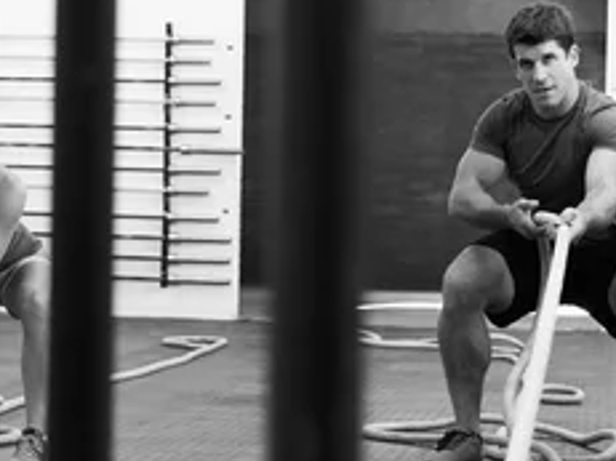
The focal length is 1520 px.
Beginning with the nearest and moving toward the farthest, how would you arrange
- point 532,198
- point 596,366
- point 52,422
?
point 52,422 → point 532,198 → point 596,366

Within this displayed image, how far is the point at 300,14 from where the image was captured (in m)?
0.49

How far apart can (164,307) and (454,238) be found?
2.36 meters

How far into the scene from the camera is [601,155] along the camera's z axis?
12.9 feet

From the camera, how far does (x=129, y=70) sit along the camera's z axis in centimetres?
999

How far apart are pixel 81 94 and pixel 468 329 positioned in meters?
3.47

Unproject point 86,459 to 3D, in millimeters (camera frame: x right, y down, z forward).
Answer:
(-88, 91, 601)

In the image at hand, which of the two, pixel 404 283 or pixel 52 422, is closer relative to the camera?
pixel 52 422

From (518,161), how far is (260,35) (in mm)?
6743

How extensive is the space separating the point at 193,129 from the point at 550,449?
598cm

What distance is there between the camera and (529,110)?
165 inches

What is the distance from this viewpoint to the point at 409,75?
35.7 ft

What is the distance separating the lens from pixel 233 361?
735 centimetres

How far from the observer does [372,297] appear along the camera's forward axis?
11.4 metres

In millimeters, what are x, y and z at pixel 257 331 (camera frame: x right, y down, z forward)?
(-314, 628, 9410)

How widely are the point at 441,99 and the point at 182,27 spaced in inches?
78.7

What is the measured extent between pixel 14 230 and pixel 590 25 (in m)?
6.58

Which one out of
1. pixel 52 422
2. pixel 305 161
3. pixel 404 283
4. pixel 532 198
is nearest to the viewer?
pixel 305 161

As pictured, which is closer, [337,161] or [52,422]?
[337,161]

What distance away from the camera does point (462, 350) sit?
4.02 meters

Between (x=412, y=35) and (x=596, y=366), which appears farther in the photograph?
(x=412, y=35)

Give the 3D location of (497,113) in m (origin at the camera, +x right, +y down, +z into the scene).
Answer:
(0.52, -0.32, 4.19)

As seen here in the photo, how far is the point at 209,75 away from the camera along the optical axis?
393 inches
